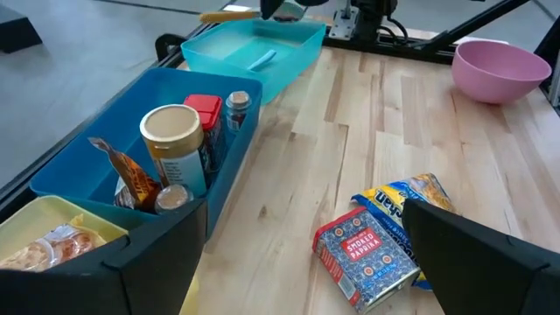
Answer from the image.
The approach depth from the fingertips to the tan-lidded jar @ (171,132) is about 178mm.
The approach depth from the fingertips to the red-capped jar @ (205,103) is about 261mm.
The approach depth from the fingertips to the brown pouch is about 150mm.
To center on the red-capped jar @ (205,103), the arm must translate left.
